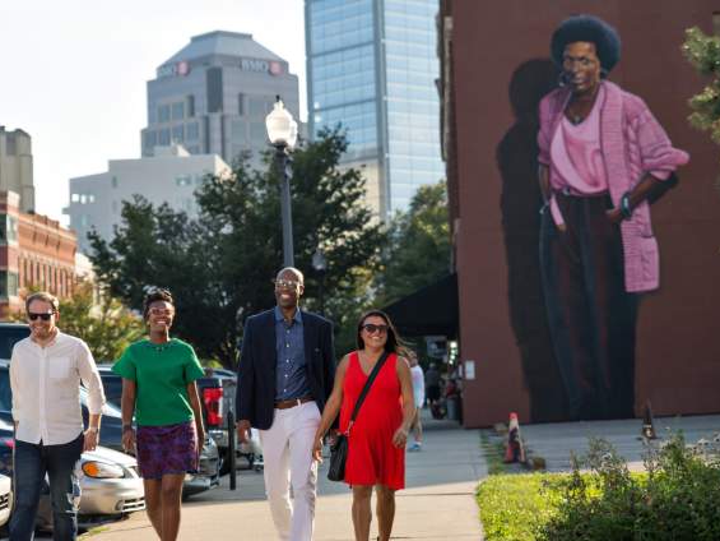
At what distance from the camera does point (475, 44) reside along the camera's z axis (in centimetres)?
3918

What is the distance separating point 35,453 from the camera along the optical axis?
10.6 metres

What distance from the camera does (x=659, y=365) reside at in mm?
38038

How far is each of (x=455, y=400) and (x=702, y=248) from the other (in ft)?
35.8

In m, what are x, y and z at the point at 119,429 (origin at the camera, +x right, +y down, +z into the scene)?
(-2.56, 1.68, 17.13)

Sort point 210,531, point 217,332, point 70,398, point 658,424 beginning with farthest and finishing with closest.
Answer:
point 217,332
point 658,424
point 210,531
point 70,398

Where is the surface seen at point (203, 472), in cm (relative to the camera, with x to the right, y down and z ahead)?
(-175, 225, 1798)

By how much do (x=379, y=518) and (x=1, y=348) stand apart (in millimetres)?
11960

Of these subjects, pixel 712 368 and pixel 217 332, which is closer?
pixel 712 368

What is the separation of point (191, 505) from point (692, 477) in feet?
28.0

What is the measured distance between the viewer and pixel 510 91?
128 ft

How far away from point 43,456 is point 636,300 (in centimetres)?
2886

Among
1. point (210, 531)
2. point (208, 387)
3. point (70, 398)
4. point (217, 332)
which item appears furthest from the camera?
point (217, 332)

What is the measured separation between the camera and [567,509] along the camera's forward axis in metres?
9.84

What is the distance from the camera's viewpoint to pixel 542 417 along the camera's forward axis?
3789 centimetres

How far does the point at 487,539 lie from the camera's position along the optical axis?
41.2ft

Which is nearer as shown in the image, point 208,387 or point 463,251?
point 208,387

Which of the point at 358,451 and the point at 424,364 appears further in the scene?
the point at 424,364

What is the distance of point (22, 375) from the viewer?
10.6m

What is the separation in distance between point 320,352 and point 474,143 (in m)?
28.3

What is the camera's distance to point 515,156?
3883cm

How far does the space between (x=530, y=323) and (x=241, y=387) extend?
27.9 meters

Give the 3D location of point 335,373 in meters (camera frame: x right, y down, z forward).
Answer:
(-0.17, 0.71, 11.10)
